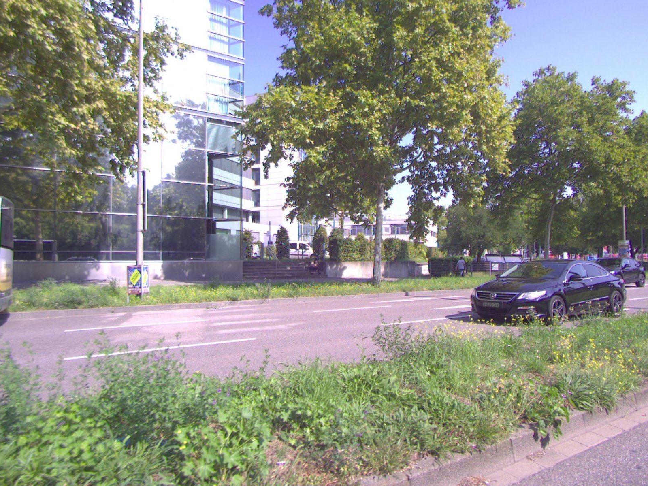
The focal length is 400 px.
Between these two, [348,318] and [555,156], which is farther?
[555,156]

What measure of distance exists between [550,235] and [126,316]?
103 ft

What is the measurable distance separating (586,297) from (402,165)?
45.3ft

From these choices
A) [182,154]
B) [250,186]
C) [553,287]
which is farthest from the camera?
[250,186]

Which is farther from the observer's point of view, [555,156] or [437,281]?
[555,156]

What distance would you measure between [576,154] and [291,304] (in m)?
20.4

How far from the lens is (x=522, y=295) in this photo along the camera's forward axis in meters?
8.96

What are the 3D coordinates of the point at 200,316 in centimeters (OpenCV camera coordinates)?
(-301, 172, 959)

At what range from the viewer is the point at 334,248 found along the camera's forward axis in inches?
1147

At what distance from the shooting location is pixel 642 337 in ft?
19.3

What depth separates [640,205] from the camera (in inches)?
1346

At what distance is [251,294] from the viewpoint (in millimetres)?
13818

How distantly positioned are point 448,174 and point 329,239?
10.7 m

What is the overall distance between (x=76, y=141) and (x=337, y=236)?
18.4 metres

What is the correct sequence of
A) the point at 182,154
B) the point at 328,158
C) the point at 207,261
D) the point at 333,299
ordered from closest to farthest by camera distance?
the point at 333,299
the point at 328,158
the point at 207,261
the point at 182,154

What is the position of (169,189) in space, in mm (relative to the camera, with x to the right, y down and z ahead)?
(-12211, -4061, 31134)

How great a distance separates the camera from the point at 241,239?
2678cm

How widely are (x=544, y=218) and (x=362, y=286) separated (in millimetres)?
17592

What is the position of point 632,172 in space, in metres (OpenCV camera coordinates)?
(17.40, -3.82, 23.19)

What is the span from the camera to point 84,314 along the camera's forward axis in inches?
406

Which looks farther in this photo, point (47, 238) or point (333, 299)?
point (47, 238)

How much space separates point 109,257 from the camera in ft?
68.4

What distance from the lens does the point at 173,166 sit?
29.1 meters
